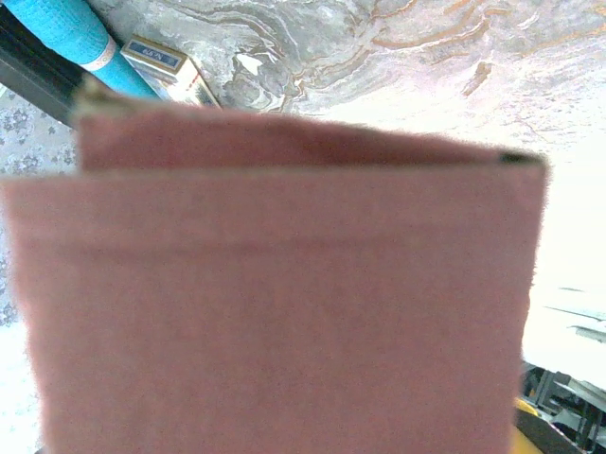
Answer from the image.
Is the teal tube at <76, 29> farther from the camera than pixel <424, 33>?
Yep
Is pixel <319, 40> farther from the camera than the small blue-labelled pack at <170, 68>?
Nope
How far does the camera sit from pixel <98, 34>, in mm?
288 mm
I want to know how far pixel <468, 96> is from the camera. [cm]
17.3 cm
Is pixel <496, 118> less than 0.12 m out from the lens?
Nope
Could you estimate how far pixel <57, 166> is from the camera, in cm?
71.1 cm
